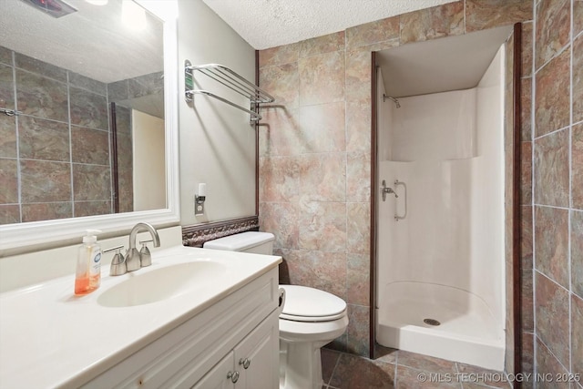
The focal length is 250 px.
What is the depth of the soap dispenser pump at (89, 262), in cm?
72.5
